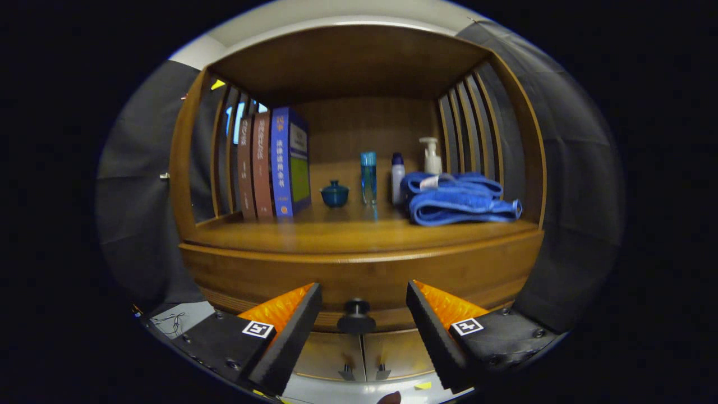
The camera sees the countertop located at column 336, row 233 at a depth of 23.7 cm.
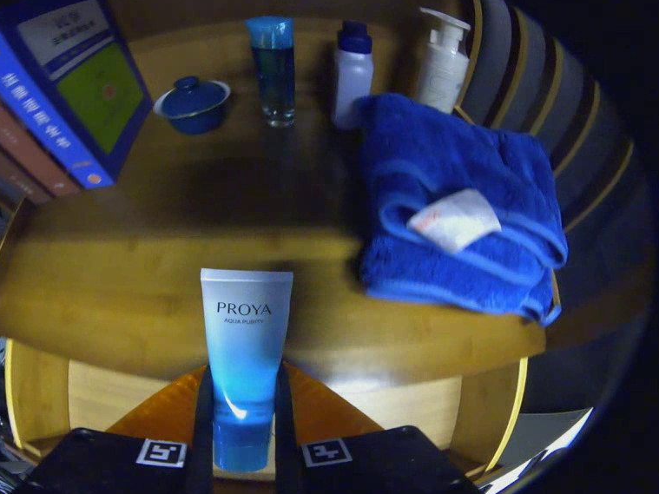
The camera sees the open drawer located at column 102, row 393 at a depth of 19.6 cm.
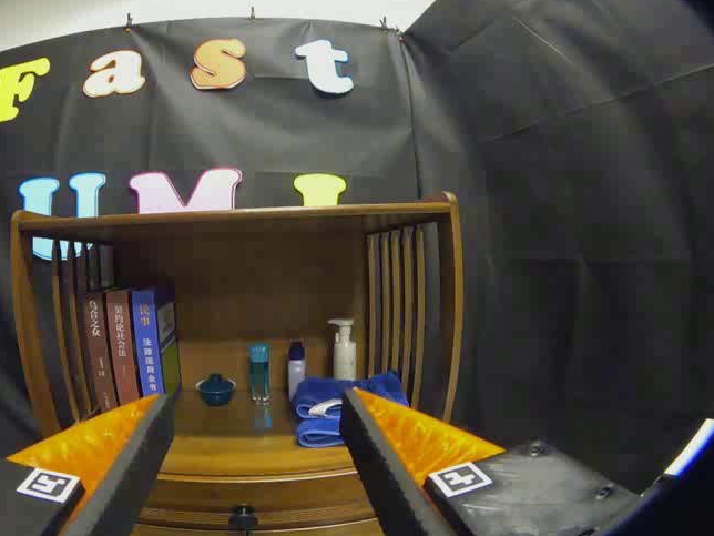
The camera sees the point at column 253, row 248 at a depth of 71.3 cm.
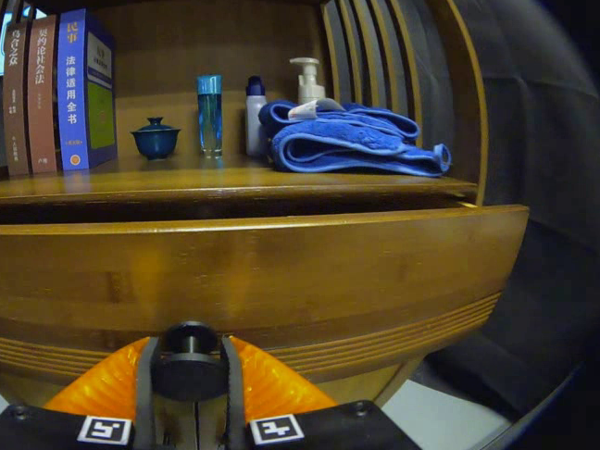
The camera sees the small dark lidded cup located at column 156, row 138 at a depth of 38.1 cm.
